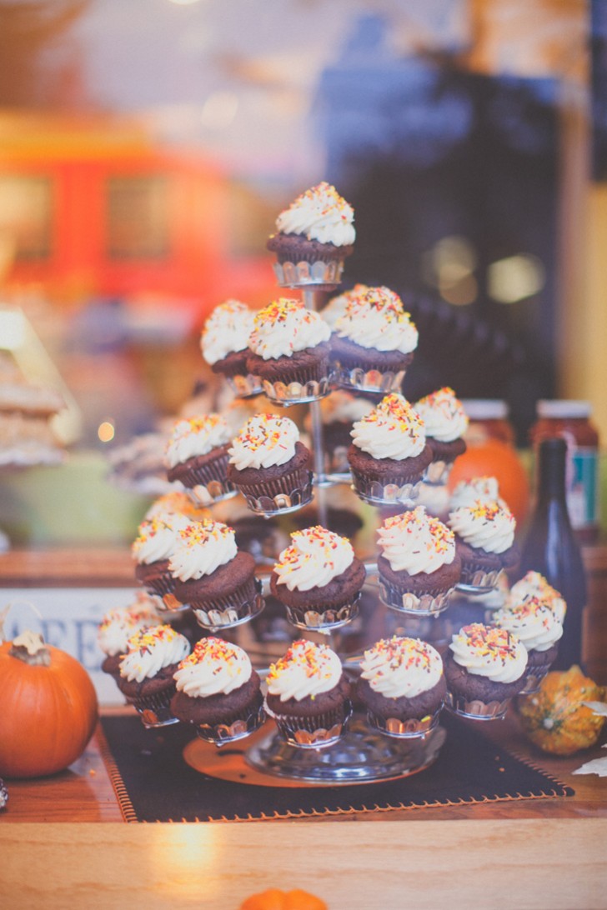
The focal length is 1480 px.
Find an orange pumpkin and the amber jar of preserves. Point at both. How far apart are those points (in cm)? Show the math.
Orange pumpkin: at (497, 467), depth ~ 146.5 cm
Amber jar of preserves: at (577, 457), depth ~ 148.3 cm
Gap in the image plane ~ 8.3 cm
Depth gap = 148.3 - 146.5 = 1.8 cm
Distance = sqrt(gap in the image plane**2 + depth gap**2) = sqrt(8.3**2 + 1.8**2) = 8.5 cm
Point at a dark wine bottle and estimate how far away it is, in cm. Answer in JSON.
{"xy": [557, 547], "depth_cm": 131.4}
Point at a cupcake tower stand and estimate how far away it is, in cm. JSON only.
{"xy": [358, 734], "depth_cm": 121.9}
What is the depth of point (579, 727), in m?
1.200
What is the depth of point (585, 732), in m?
1.203
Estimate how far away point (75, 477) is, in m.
1.628
